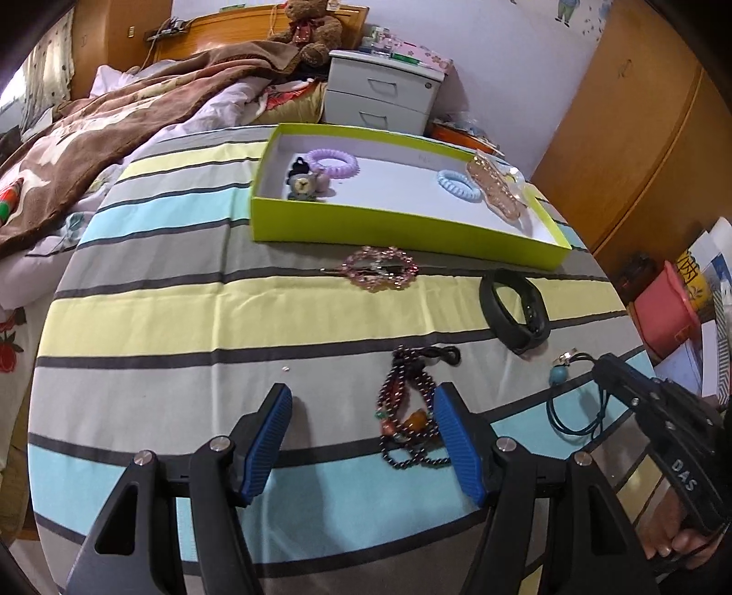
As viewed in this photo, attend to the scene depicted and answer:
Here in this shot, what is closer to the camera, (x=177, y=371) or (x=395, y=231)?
(x=177, y=371)

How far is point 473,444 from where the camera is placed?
0.076 meters

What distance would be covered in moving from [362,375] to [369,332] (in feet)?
0.083

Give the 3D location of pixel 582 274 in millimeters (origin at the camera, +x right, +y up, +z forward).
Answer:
(256, 47, 251)

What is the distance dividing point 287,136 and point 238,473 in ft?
0.927

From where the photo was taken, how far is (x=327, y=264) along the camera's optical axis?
0.173 meters

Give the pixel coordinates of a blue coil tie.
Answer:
(458, 183)

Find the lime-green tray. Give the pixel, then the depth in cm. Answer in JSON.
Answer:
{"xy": [403, 227], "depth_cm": 17.3}

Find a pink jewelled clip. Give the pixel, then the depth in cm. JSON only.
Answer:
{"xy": [380, 268], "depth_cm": 17.1}

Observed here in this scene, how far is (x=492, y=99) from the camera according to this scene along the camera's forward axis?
942mm

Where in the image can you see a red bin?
(664, 307)

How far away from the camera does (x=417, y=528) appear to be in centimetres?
9.9

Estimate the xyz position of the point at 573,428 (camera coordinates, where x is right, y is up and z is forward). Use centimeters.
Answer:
(14.6, -7.8, 14.2)

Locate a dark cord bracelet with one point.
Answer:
(578, 414)

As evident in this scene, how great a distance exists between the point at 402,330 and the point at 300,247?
0.084m

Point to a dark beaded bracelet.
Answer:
(407,412)

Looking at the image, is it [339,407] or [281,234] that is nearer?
[339,407]

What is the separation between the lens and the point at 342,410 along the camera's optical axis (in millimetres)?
126

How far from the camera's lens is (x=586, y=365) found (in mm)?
177

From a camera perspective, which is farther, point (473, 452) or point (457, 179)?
point (457, 179)

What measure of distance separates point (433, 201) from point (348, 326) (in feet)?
0.526

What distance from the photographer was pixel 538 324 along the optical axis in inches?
6.65

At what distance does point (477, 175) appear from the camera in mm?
260
